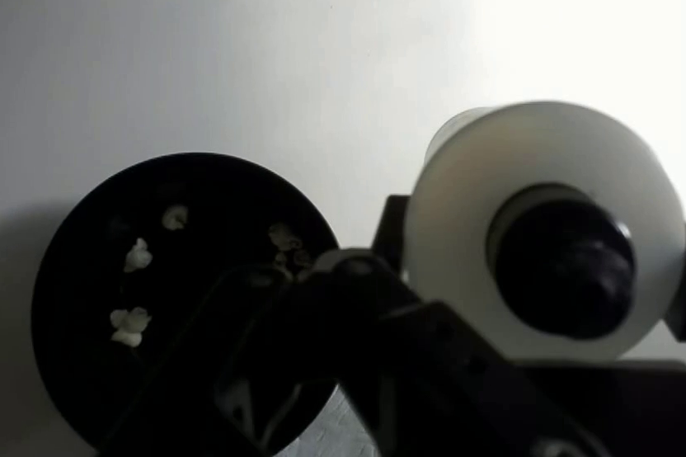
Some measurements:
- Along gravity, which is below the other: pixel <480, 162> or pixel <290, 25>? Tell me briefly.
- It's pixel <290, 25>.
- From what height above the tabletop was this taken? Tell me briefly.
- The camera is at 399 millimeters.
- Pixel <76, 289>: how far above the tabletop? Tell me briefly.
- It's 33 millimeters up.
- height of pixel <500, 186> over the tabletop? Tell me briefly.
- It's 265 millimeters up.
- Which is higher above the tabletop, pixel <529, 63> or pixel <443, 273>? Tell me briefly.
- It's pixel <443, 273>.
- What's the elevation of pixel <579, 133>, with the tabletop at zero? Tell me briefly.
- It's 265 millimeters up.
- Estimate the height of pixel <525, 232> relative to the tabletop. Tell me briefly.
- Its height is 281 millimeters.
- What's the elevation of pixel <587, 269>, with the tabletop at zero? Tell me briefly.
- It's 287 millimeters up.
